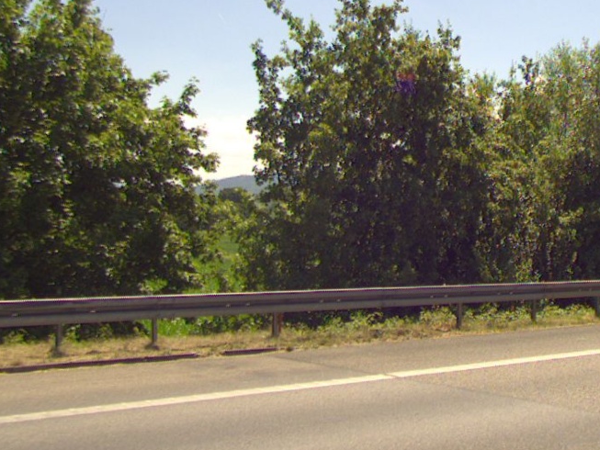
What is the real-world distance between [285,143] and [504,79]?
9612mm

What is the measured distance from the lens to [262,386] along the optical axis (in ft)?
31.5

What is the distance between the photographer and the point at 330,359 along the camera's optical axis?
11.9 metres

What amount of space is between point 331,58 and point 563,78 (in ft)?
32.2

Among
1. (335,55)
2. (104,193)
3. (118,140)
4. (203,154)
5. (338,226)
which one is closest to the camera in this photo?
(118,140)

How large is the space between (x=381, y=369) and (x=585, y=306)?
1066 centimetres

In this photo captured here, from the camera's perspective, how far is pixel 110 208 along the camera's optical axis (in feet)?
58.4

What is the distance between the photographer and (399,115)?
2046 centimetres

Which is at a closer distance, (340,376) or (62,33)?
(340,376)

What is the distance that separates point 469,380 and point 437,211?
11817 mm

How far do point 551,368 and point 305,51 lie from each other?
13091 millimetres

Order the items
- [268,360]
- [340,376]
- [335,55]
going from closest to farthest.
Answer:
[340,376]
[268,360]
[335,55]

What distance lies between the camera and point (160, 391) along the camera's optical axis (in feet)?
30.4

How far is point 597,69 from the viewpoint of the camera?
24.6m

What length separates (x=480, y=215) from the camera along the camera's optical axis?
21664 mm

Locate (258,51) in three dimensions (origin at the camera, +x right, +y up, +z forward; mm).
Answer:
(-901, 3833, 21262)

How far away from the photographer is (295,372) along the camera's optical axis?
10664 millimetres

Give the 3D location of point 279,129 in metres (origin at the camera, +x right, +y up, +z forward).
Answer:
(-0.42, 2.11, 21.07)

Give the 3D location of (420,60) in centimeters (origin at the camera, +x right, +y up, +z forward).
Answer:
(279, 364, 2078)

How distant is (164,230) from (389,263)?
189 inches

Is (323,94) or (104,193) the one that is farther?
(323,94)

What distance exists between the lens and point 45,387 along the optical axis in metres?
9.82

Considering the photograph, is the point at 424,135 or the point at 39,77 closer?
the point at 39,77
